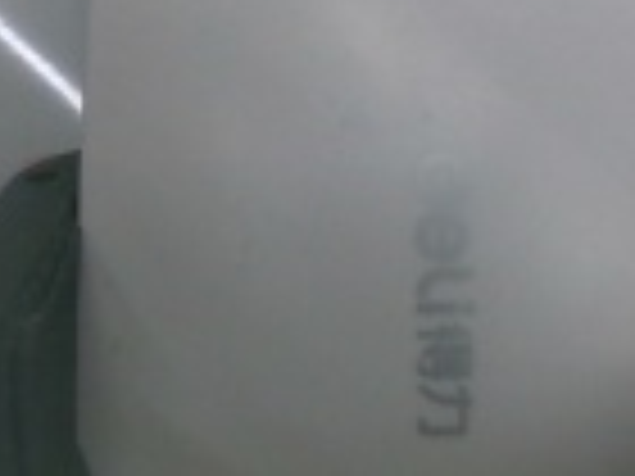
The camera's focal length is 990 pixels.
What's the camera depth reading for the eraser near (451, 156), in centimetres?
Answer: 7.8
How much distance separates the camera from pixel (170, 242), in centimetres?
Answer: 8.0
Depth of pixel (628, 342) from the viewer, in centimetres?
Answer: 7.9
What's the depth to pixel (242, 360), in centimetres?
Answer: 8.0
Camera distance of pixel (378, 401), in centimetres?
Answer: 7.9
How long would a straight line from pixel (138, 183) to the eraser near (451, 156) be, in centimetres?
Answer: 2.5
